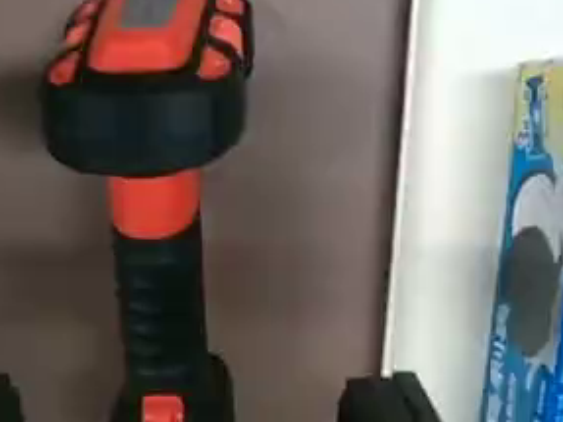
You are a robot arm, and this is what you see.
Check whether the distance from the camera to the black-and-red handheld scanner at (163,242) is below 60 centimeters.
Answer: yes
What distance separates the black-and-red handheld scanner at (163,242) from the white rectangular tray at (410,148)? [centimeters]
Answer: Looks like 12.1 centimeters.
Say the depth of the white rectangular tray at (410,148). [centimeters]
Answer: That's 32.4 centimeters.
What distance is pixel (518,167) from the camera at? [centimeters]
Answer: I'd estimate 31.8 centimeters.
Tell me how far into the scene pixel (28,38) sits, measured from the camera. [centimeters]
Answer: It's 31.4 centimeters away.
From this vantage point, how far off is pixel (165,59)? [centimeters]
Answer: Approximately 23.8 centimeters.
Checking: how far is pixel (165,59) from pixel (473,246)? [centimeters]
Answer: 16.5 centimeters
